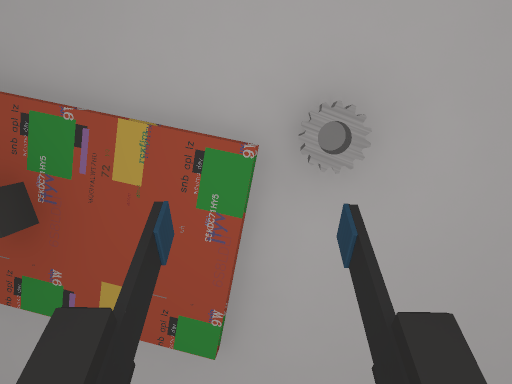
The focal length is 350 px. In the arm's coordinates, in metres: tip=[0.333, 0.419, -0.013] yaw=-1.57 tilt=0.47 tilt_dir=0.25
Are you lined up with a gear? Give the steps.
Gear: pixel (351, 138)
Going straight down, the gripper lands at: (271, 184)
Offset right in the picture: about 0.038 m
Offset up in the picture: about 0.027 m
Picture right, in the arm's axes = (cos(yaw), sin(yaw)) = (cos(-1.57), sin(-1.57)) = (0.001, -1.000)
Picture up, in the arm's axes = (-sin(yaw), cos(yaw)) = (1.000, 0.001)
Move = offset right * picture right + offset up * picture up = 0.038 * (0.001, -1.000) + 0.027 * (1.000, 0.001) = (0.027, -0.038) m
Target = tip + move = (0.333, 0.419) + (0.027, -0.038) = (0.360, 0.381) m
Length of the move = sqrt(0.027^2 + (-0.038)^2) = 0.047 m
Lined up (within 0.02 m)? 0.047 >= 0.02, so no
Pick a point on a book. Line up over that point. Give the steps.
Book: pixel (107, 212)
Going straight down, the gripper lands at: (271, 184)
Offset right in the picture: about -0.090 m
Offset up in the picture: about -0.018 m
Picture right, in the arm's axes = (cos(yaw), sin(yaw)) = (cos(-1.57), sin(-1.57)) = (0.001, -1.000)
Picture up, in the arm's axes = (-sin(yaw), cos(yaw)) = (1.000, 0.001)
Move = offset right * picture right + offset up * picture up = -0.090 * (0.001, -1.000) + (-0.018) * (1.000, 0.001) = (-0.018, 0.090) m
Target = tip + move = (0.333, 0.419) + (-0.018, 0.090) = (0.315, 0.509) m
Length of the move = sqrt((-0.018)^2 + 0.090^2) = 0.092 m
Lined up already (within 0.02 m)? 0.092 >= 0.02, so no
